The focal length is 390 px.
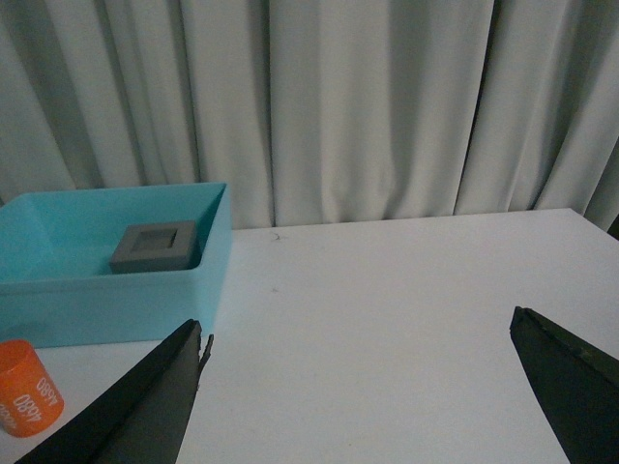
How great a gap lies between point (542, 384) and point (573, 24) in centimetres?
64.6

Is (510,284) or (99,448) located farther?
(510,284)

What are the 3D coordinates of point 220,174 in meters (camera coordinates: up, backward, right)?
(0.099, -0.611, -0.143)

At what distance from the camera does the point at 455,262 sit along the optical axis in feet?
1.883

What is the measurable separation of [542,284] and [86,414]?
58.4 centimetres

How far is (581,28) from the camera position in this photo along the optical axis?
547 millimetres

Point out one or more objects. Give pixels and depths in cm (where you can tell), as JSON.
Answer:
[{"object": "blue box", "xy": [116, 300]}, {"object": "orange cylinder", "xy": [24, 386], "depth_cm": 33.1}, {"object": "square-recess cube", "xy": [156, 247], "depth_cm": 47.5}]

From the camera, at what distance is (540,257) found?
581 mm

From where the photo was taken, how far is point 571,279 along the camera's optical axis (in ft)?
1.755

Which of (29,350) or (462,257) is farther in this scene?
(462,257)

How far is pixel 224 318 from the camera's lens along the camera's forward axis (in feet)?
1.592

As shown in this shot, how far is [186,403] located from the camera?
8.9 centimetres

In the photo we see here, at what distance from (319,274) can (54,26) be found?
0.468 meters

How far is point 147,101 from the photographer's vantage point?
540mm

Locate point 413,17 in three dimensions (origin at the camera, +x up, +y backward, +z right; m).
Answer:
(0.296, -0.517, 0.140)

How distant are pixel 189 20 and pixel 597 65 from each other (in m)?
0.572

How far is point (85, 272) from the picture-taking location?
22.67 inches

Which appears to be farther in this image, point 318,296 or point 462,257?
point 462,257
